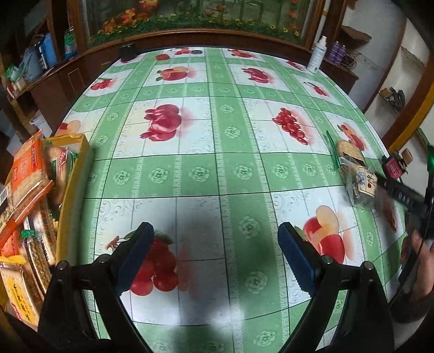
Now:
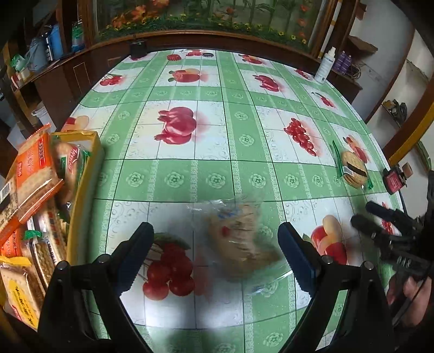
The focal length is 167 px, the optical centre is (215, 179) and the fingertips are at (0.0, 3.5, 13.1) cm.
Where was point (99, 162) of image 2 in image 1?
[88, 163]
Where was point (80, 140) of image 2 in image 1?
[70, 144]
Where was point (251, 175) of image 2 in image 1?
[237, 166]
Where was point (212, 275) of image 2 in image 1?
[196, 270]
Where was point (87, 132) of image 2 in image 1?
[75, 135]
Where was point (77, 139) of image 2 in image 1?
[67, 143]
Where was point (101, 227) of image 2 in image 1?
[90, 225]
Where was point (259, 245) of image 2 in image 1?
[246, 239]
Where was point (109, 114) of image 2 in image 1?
[99, 117]
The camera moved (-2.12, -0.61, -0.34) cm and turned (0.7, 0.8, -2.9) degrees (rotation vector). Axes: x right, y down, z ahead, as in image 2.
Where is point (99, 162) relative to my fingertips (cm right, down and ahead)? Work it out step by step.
In image 1: (88, 163)
Lens distortion: too large to triangulate
Depth ≈ 17.6 cm
Right of the camera ≈ -14.8 cm
Down from the camera ≈ -2.2 cm
Offset = (right, down, depth) − fingertips = (-14.8, -2.2, 17.6) − (0.0, 3.5, 13.1) = (-14.8, -5.7, 4.5) cm
Between the fingers? no
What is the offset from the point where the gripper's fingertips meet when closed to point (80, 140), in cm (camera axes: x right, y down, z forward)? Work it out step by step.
In image 1: (70, 144)
Lens distortion: too large to triangulate
Depth ≈ 16.0 cm
Right of the camera ≈ -17.5 cm
Down from the camera ≈ -5.0 cm
Offset = (right, down, depth) − fingertips = (-17.5, -5.0, 16.0) − (0.0, 3.5, 13.1) = (-17.5, -8.5, 2.9) cm
Between the fingers? no
